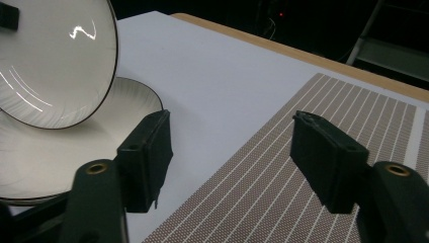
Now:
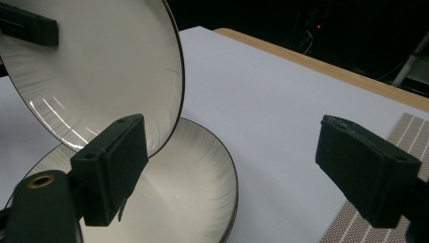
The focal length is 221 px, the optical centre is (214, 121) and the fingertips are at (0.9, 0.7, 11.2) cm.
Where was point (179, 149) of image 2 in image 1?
[123, 103]
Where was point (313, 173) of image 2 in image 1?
[243, 124]
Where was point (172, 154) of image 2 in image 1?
[117, 108]
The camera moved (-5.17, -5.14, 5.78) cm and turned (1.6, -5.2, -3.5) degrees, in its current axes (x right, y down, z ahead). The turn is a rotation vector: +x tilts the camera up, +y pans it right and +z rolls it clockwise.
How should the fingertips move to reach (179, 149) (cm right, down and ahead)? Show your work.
In image 1: (123, 103)
Lens distortion: small
With the camera's turn undone = (123, 103) rotated by (-1.6, 5.2, 3.5) degrees = (147, 105)
Shift in y = 105 - 149 = -44 px
Pixels from centre = 105 - 121 = -16 px
Depth = (focal length * move down - pixels from centre * move ahead) / shift = (221 * (-5.14) - (-16) * 5.78) / (-44) = (-1135.94 - (-92.48)) / (-44) = -1043.46 / (-44) = 23.7 cm
Right of the camera = (x - centre x) * depth / focal length = (179 - 214) * 23.7 / 221 = -3.8 cm
Down from the camera = (y - centre y) * depth / focal length = (149 - 121) * 23.7 / 221 = 3.0 cm
From the fingertips = (right, down, depth) - fingertips = (-3.8, 3.0, 23.7) - (0.9, 0.7, 11.2) = (-4.7, 2.3, 12.5) cm
Is that point where the fingertips would close? no
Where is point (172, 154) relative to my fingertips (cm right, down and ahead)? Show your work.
In image 1: (117, 108)
Lens distortion: small
With the camera's turn undone = (117, 108) rotated by (-1.6, 5.2, 3.5) degrees = (141, 109)
Shift in y = 109 - 154 = -45 px
Pixels from centre = 109 - 121 = -12 px
Depth = (focal length * move down - pixels from centre * move ahead) / shift = (221 * (-5.14) - (-12) * 5.78) / (-45) = (-1135.94 - (-69.36)) / (-45) = -1066.58 / (-45) = 23.7 cm
Right of the camera = (x - centre x) * depth / focal length = (172 - 214) * 23.7 / 221 = -4.5 cm
Down from the camera = (y - centre y) * depth / focal length = (154 - 121) * 23.7 / 221 = 3.5 cm
From the fingertips = (right, down, depth) - fingertips = (-4.5, 3.5, 23.7) - (0.9, 0.7, 11.2) = (-5.4, 2.8, 12.5) cm
Is that point where the fingertips would close? no
